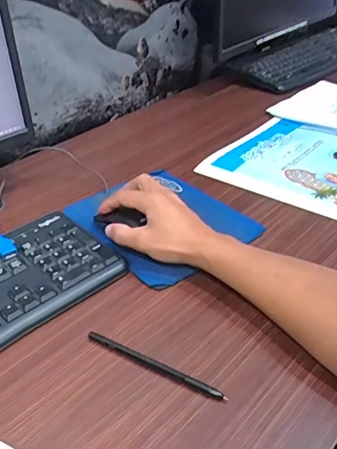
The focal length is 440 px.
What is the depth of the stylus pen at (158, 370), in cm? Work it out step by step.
Opposite edges: (88, 334), (227, 400)
True span across the view: about 13.6 cm
Apparent span = sqrt((227 - 88)^2 + (400 - 334)^2) = 154 px
Depth = focal length * true span / apparent span = 440 * 13.6 / 154 = 38.9 cm
